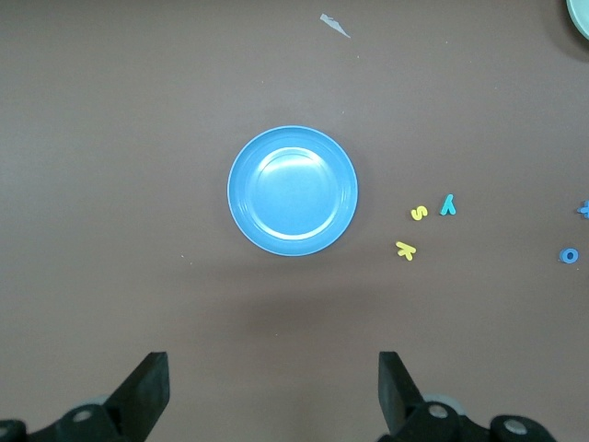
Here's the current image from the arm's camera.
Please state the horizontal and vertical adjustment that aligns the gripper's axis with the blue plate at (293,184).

3 mm right, then 90 mm up

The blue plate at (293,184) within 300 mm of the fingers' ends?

Nope

